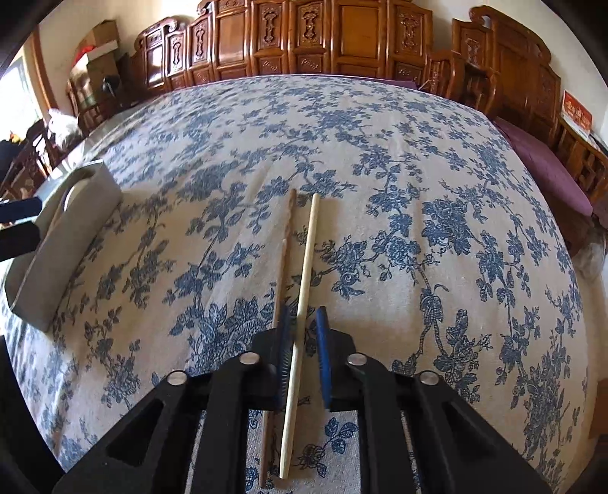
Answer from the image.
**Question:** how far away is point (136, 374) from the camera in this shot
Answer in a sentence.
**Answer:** I'd say 11.1 cm.

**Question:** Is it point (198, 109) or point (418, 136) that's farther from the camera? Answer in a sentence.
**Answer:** Point (198, 109) is farther.

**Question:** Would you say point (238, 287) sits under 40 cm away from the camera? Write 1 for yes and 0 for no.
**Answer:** 1

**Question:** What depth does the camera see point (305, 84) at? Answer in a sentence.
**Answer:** That's 41.2 cm.

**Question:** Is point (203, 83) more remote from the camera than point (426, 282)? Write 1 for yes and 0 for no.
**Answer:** 1

